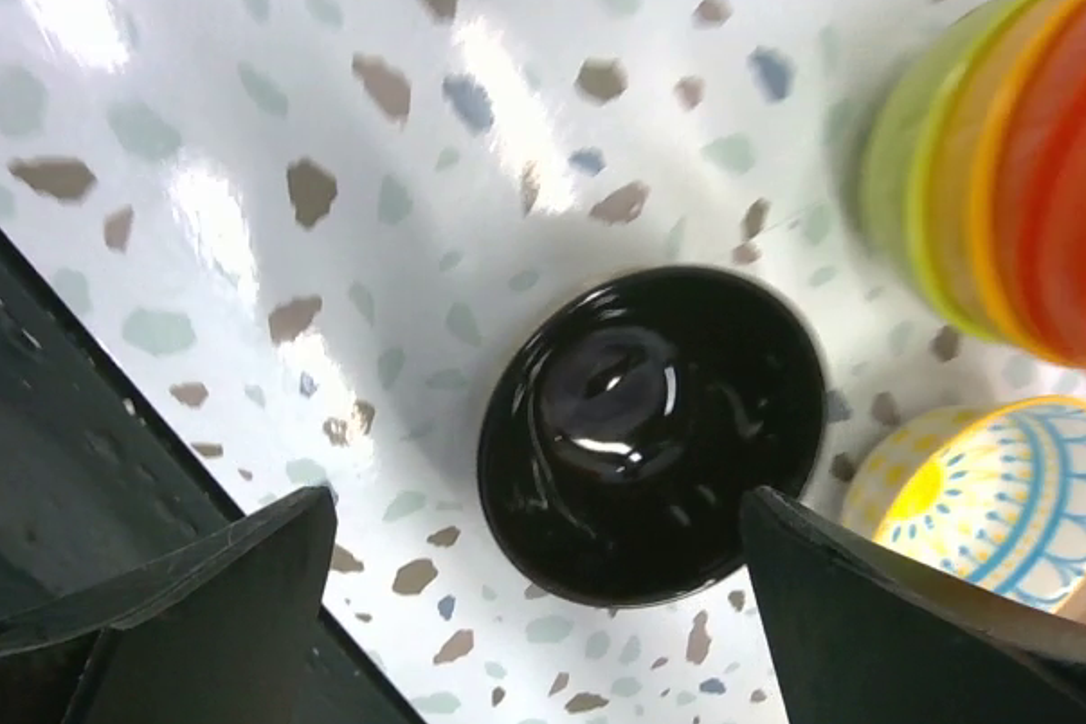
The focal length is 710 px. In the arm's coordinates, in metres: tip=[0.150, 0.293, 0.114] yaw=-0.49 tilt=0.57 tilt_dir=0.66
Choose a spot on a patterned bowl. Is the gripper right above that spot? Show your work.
Patterned bowl: pixel (1000, 512)
Spot straight below the gripper: (489, 418)
Offset right in the picture ≈ 0.241 m
Offset up in the picture ≈ -0.084 m
Picture right, in the arm's axes = (cos(yaw), sin(yaw)) = (cos(-0.49), sin(-0.49)) = (0.882, -0.471)
Picture up, in the arm's axes = (-sin(yaw), cos(yaw)) = (0.471, 0.882)
Move = offset right × picture right + offset up × picture up = 0.241 × (0.882, -0.471) + (-0.084) × (0.471, 0.882) = (0.173, -0.188) m
New position = tip + move = (0.150, 0.293) + (0.173, -0.188) = (0.323, 0.105) m
Length of the move = √(0.173² + (-0.188)²) = 0.255 m
Lined up (within 0.02 m)? 0.255 ≥ 0.02, so no
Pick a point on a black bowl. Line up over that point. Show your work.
Black bowl: pixel (663, 397)
Spot straight below the gripper: (489, 418)
Offset right in the picture ≈ 0.071 m
Offset up in the picture ≈ -0.014 m, ignoring height (the point only appears above the landing spot because of the viewpoint)
Picture right, in the arm's axes = (cos(yaw), sin(yaw)) = (cos(-0.49), sin(-0.49)) = (0.882, -0.471)
Picture up, in the arm's axes = (-sin(yaw), cos(yaw)) = (0.471, 0.882)
Move = offset right × picture right + offset up × picture up = 0.071 × (0.882, -0.471) + (-0.014) × (0.471, 0.882) = (0.056, -0.046) m
New position = tip + move = (0.150, 0.293) + (0.056, -0.046) = (0.206, 0.247) m
Length of the move = √(0.056² + (-0.046)²) = 0.072 m
Lined up to begin with (within 0.02 m)? 0.072 ≥ 0.02, so no
